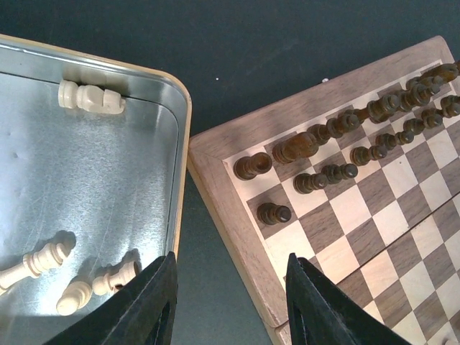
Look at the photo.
Whether the board at (342, 226) is to the gripper's right.
Answer:
yes
would 9 inches of forward travel leave the gripper short of the board at (342, 226)
Answer:
no
